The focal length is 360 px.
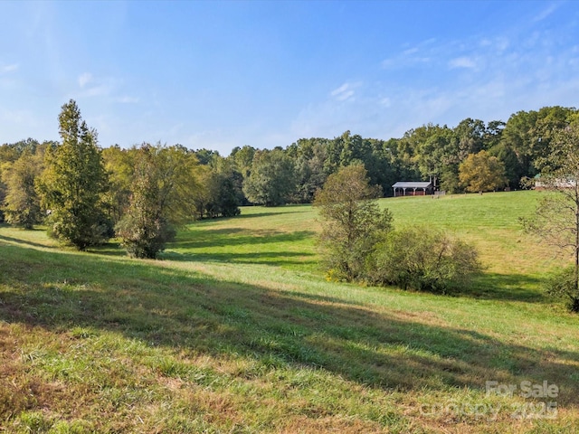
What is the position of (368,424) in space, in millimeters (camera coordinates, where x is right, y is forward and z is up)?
(742, 3334, -1946)

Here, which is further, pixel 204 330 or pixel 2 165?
pixel 2 165

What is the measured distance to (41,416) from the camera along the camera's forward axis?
2.83 metres

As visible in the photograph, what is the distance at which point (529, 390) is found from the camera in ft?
15.9

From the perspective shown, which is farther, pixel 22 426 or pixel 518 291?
pixel 518 291

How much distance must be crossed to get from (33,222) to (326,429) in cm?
5654

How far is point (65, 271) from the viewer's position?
8.05 metres

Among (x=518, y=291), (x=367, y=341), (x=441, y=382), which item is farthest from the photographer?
(x=518, y=291)

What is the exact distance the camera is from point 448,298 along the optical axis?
18.0m

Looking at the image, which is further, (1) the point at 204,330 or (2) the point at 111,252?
(2) the point at 111,252

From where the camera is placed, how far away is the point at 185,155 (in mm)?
42250

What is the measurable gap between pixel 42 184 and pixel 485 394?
1273 inches

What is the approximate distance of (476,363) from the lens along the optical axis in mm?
5676

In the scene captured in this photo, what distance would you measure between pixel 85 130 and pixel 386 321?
28701 millimetres

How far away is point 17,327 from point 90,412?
2.20m

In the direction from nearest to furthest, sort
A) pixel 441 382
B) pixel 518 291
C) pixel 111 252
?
pixel 441 382 < pixel 518 291 < pixel 111 252

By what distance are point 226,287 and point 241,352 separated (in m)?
4.79

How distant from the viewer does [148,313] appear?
223 inches

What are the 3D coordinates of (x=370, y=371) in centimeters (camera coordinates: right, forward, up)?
(105, 461, -200)

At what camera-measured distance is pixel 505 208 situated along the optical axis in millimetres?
47750

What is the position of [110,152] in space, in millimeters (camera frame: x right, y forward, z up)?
(-22118, 44031, 8007)

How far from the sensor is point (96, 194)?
93.0 feet

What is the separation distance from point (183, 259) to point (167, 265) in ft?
49.9
